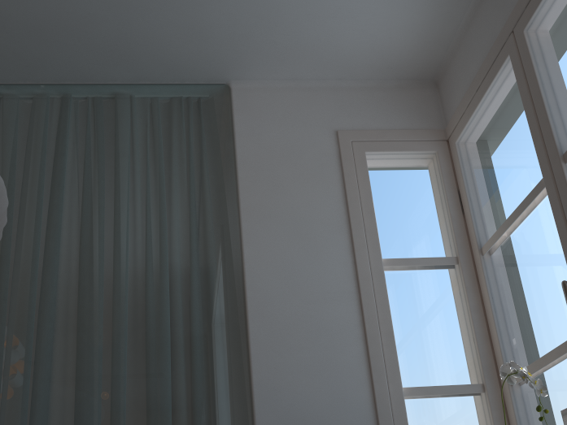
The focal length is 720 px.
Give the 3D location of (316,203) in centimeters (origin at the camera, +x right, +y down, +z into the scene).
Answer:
(14, -4, 300)

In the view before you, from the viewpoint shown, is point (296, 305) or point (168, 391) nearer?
point (168, 391)

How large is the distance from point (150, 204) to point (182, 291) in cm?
40

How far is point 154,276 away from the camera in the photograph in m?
2.76

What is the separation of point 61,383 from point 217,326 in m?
0.60

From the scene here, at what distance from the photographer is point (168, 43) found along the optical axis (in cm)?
297

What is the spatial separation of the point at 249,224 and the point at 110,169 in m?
0.62

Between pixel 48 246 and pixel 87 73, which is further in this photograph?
pixel 87 73

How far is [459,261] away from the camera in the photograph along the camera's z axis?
296 cm

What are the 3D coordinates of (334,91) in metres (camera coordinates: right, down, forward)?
(0.23, -0.54, 3.29)

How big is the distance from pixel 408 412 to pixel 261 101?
27.6m

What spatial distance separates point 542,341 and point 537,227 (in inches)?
166

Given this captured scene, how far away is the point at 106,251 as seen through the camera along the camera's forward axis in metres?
2.78

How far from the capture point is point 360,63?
3.20 metres

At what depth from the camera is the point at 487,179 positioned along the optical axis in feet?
117

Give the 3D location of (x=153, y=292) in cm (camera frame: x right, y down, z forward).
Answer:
(-50, 31, 273)

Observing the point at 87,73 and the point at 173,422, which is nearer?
the point at 173,422

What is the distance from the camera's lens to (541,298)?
26.9 metres

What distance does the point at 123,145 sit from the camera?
3.02 metres

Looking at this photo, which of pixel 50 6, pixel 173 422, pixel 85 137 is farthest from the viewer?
pixel 85 137

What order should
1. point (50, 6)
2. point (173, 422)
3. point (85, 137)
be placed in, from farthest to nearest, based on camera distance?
point (85, 137)
point (50, 6)
point (173, 422)

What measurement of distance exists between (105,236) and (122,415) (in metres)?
0.71

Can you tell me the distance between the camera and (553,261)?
26780 mm
